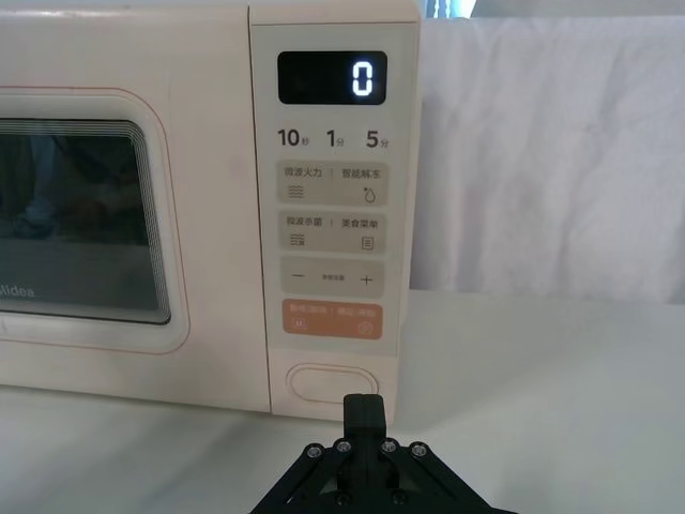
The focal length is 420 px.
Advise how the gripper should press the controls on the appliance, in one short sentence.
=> Press them gently with closed fingertips, straight on, so the appliance doesn't slide back.
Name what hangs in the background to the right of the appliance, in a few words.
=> A pale, wrinkled cloth
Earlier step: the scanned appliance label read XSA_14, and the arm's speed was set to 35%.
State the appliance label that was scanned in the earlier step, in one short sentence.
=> The scanned appliance label read XSA_14.
So how far is the button near (331, 383) from the spot at (72, 308)? Reply in plain English.
=> About 180 millimetres apart.
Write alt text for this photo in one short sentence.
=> A black gripper points toward the control panel of a pale pink microwave on a white surface.
